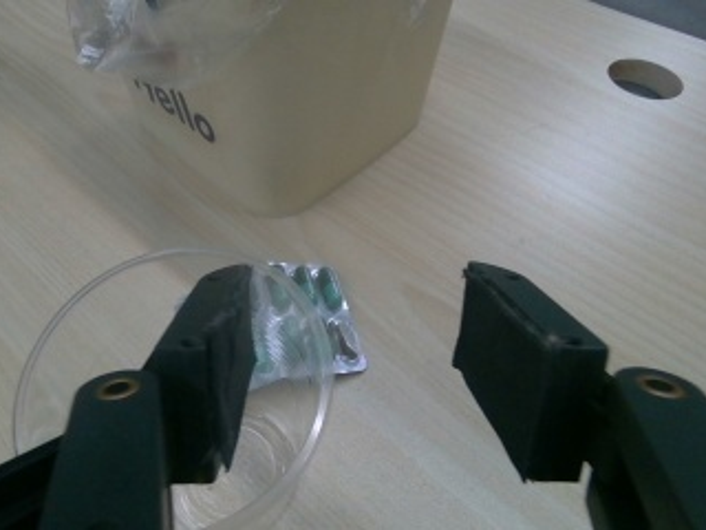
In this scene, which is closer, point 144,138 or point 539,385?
point 539,385

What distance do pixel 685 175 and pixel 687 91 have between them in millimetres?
91

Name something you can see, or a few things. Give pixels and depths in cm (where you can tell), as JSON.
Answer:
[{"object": "bin", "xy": [321, 100], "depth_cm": 20.9}, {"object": "blister pack", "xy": [305, 321]}, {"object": "cup", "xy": [272, 442], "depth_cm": 18.8}]

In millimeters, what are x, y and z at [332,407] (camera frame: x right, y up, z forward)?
(-9, -59, 199)

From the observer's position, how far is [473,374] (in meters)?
0.10

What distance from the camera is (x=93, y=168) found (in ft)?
0.88

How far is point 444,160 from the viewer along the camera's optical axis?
0.950 ft

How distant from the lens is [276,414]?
19.5 centimetres

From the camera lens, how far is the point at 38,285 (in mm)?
220

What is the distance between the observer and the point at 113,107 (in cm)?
30.1

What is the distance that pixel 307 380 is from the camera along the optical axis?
20.3 cm

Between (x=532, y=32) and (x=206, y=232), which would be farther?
(x=532, y=32)

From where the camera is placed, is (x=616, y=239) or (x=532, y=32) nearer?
(x=616, y=239)

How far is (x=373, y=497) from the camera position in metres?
0.18

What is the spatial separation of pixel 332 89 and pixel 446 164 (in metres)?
0.10

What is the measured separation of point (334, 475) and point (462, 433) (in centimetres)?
5.4

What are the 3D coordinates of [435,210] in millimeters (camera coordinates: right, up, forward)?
(44, 29, 265)

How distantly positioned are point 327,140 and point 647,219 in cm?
18.0
